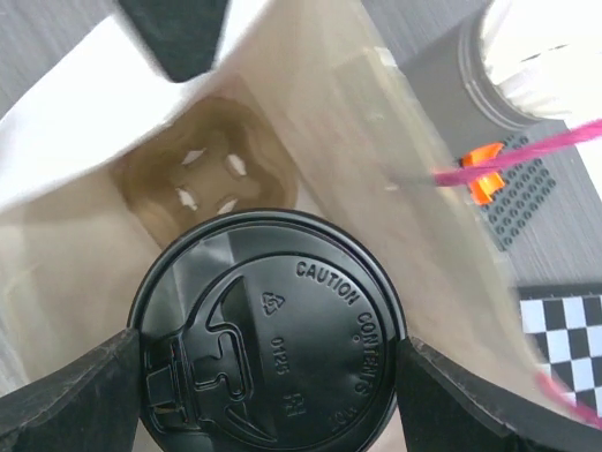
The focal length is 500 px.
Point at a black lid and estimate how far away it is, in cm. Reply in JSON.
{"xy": [266, 317], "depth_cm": 14.5}
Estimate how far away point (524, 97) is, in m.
0.35
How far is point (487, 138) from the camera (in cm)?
40.8
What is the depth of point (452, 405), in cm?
9.8
